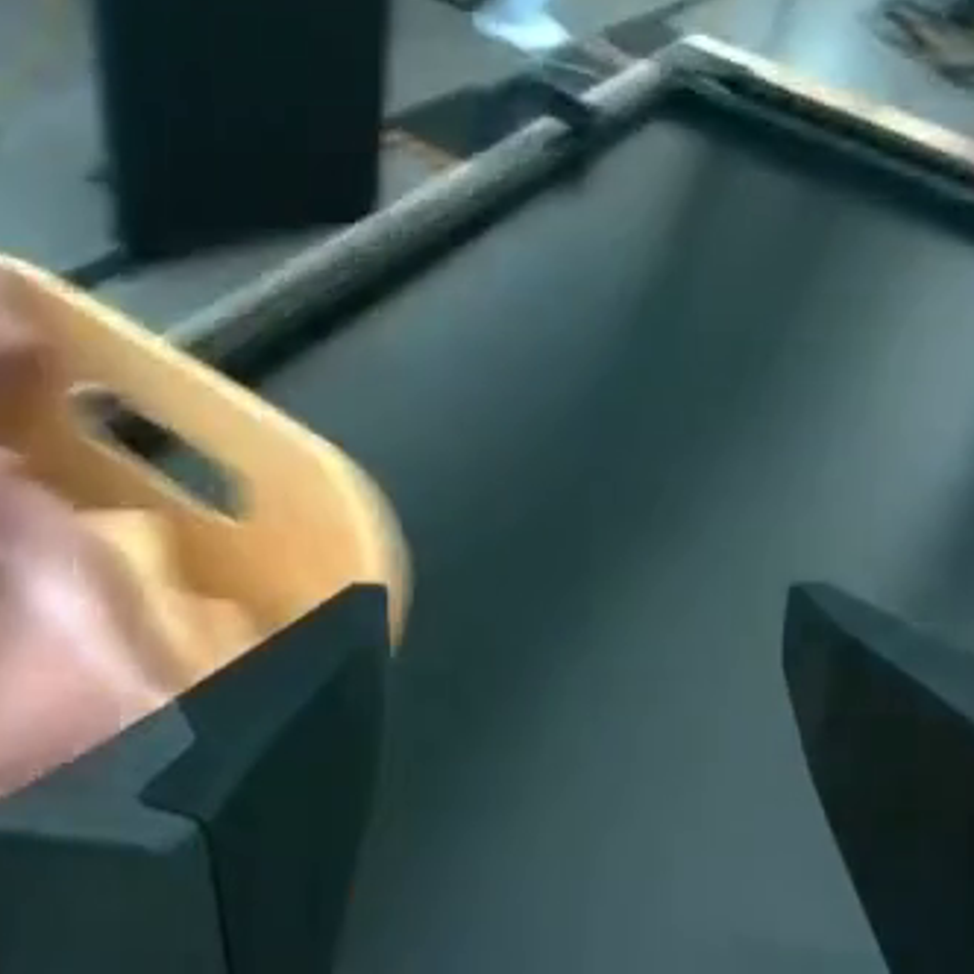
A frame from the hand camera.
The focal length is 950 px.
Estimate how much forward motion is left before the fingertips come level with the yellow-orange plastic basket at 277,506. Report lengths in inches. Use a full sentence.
The gripper's remaining advance to be level with the yellow-orange plastic basket at 277,506 is 4.4 inches.
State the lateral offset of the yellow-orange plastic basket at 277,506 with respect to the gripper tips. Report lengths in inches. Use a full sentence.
The off-center distance of the yellow-orange plastic basket at 277,506 from the gripper centerline is 2.5 inches left.
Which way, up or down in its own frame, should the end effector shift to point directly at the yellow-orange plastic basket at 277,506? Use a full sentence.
For pointing at the yellow-orange plastic basket at 277,506, the required vertical shift in the gripper's frame is down.
